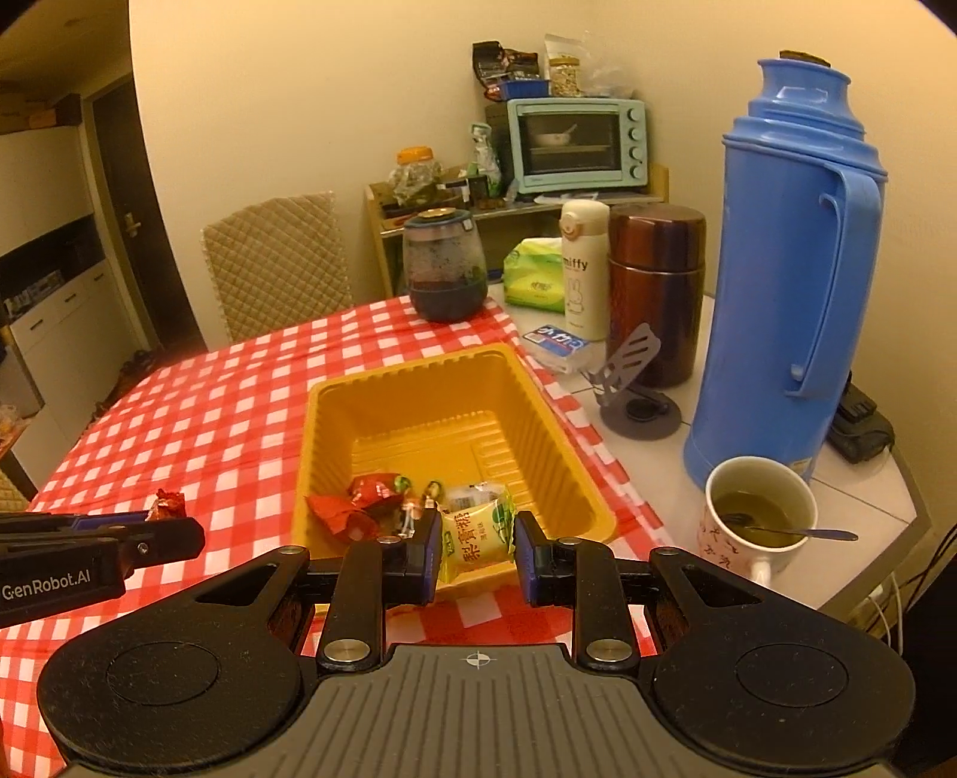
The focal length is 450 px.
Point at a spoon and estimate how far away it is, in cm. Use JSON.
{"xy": [832, 533], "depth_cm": 20.4}
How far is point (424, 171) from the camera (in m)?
1.199
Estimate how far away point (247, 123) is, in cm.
110.6
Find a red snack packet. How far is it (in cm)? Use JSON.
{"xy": [344, 519], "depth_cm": 30.0}
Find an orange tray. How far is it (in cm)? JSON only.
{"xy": [463, 417], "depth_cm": 48.0}
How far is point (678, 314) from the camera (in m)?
0.436
